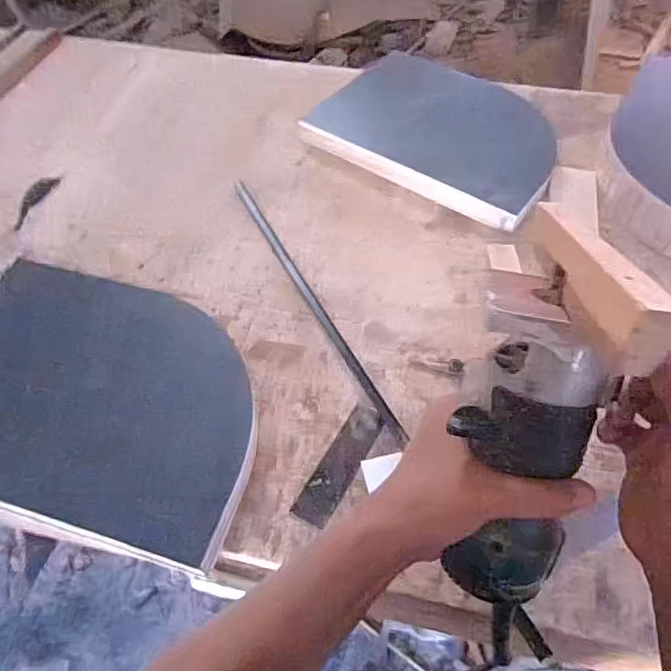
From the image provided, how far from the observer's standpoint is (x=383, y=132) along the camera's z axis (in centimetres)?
120.8

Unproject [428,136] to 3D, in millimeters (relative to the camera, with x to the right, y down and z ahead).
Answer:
(209, -446, 1186)

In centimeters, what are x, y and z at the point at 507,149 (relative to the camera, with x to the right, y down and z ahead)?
(36.4, -39.4, 111.9)

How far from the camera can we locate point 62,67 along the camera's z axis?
1.404m

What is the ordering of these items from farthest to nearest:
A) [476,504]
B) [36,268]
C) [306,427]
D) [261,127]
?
[261,127]
[36,268]
[306,427]
[476,504]

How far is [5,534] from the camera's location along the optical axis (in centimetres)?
149.9

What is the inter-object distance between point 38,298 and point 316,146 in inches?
25.80

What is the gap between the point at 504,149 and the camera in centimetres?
112.1

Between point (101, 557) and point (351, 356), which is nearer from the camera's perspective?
point (351, 356)

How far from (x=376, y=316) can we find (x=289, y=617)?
25.53 inches

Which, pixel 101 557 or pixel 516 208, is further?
pixel 101 557

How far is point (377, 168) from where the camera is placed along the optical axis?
1.159 m

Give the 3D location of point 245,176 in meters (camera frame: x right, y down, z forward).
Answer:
(-0.197, -0.350, 1.165)

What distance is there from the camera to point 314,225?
107.2cm

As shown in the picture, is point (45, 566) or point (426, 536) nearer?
point (426, 536)

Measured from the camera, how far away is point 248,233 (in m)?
1.052

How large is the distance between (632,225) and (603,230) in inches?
2.34

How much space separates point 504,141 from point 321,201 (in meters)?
0.413

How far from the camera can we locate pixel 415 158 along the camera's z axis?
3.839 feet

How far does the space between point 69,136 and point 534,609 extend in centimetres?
136.5

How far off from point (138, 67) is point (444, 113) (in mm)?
826

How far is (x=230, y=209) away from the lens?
42.95 inches

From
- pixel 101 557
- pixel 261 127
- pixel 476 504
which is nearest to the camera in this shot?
pixel 476 504
